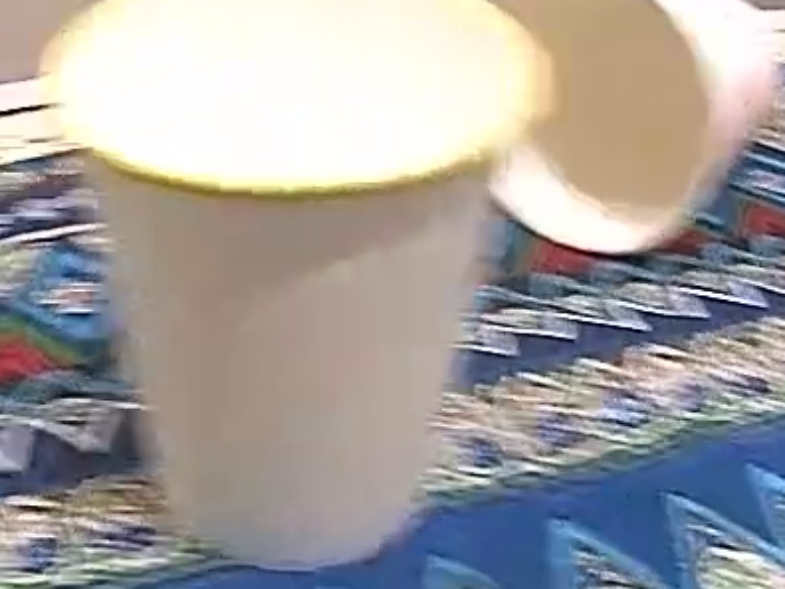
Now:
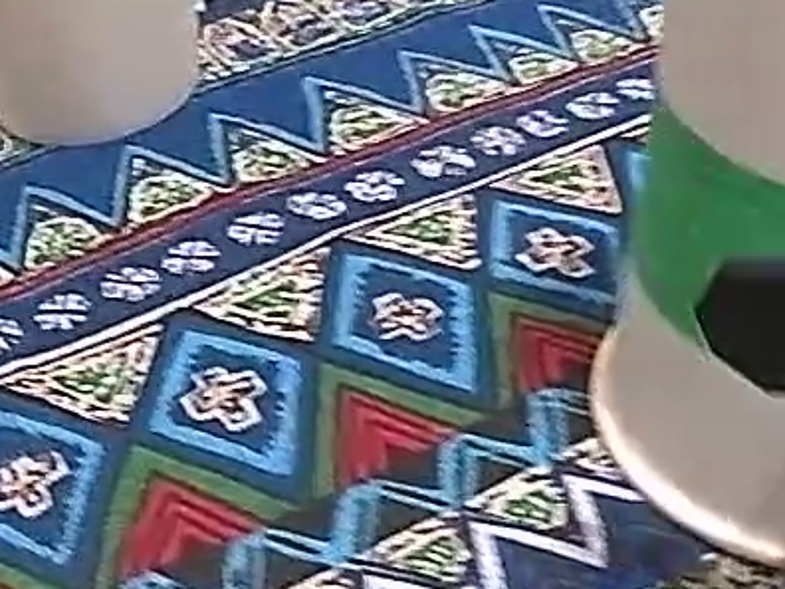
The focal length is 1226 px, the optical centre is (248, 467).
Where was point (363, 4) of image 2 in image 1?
[622, 403]
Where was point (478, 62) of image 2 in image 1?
[762, 533]
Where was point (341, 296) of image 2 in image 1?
out of view
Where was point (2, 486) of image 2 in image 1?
out of view
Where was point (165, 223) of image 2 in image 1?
out of view
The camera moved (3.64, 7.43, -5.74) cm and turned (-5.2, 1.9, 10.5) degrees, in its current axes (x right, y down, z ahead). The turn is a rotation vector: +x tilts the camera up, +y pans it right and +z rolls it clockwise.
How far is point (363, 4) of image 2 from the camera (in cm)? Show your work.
Match in image 1: (622, 403)
Lens distortion: too large to triangulate
Depth ~ 31.5 cm
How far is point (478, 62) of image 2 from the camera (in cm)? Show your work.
Match in image 1: (762, 533)
Lens distortion: too large to triangulate
Depth ~ 28.6 cm
